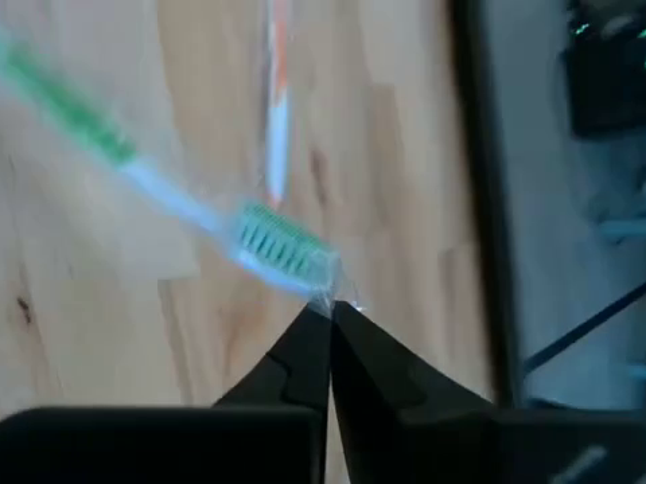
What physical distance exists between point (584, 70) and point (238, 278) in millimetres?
2742

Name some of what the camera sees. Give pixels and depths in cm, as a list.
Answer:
- handle (57, 109): 16.6 cm

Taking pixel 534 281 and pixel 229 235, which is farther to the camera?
pixel 534 281

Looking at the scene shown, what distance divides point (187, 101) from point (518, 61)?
2.334m

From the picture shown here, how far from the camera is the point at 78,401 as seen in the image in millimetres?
168

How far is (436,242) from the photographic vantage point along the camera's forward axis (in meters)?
0.316

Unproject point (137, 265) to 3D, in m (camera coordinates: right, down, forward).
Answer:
(-0.081, 0.010, 0.184)

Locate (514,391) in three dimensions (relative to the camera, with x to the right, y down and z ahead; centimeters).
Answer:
(15.0, 11.8, 35.5)

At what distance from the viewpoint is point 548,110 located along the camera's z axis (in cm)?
232.7

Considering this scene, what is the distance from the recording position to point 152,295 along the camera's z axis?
0.188 metres

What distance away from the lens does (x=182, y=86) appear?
0.654 feet

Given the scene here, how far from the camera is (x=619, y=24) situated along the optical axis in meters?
2.406

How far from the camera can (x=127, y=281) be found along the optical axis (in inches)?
7.13

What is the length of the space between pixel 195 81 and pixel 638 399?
3.596m

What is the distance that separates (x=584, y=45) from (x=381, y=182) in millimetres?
2657

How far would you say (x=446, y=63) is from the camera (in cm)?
33.0

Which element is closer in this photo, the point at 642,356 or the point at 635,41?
the point at 635,41

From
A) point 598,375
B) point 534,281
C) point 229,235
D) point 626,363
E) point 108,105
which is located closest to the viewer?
point 108,105
